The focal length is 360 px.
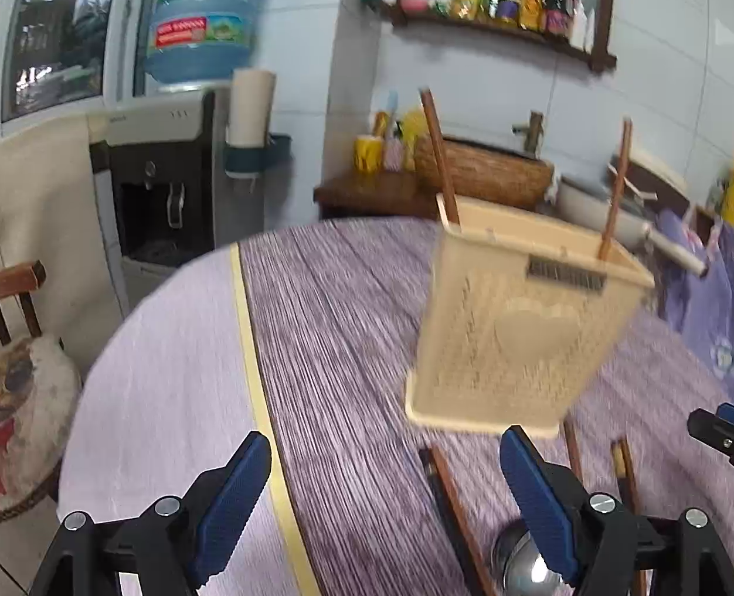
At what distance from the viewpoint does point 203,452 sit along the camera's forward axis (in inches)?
8.40

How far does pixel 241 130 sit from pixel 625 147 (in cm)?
66.2

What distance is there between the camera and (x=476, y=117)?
104.7cm

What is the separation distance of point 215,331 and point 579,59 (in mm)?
1278

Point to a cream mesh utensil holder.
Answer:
(519, 329)

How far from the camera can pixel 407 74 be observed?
103.3cm

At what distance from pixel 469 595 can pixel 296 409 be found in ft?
0.585

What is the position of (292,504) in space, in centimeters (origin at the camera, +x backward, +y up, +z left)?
(-19.1, -12.5, 4.8)

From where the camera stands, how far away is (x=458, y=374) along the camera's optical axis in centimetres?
22.8

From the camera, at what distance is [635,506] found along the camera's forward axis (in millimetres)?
184

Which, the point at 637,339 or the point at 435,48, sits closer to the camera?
the point at 637,339

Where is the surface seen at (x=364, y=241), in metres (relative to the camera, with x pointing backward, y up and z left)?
(-0.545, 0.086, 0.004)

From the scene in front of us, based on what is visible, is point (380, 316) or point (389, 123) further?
point (389, 123)

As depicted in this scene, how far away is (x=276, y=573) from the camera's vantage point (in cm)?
15.0

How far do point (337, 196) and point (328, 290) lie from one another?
1.588ft

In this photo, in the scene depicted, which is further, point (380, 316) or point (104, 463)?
point (380, 316)

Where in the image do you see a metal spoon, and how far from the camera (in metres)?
[525, 574], 0.142 metres

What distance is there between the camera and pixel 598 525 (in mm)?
54

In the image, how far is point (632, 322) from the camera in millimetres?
440

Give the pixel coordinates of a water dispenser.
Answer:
[162,190]

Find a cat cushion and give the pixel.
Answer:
[3, 401]
